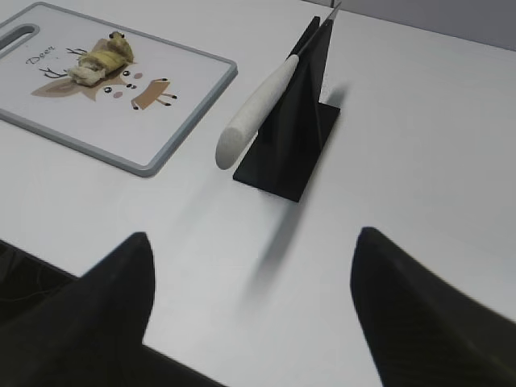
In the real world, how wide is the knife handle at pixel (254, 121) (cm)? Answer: 2.1 cm wide.
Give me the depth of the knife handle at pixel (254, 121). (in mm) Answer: Approximately 292 mm.
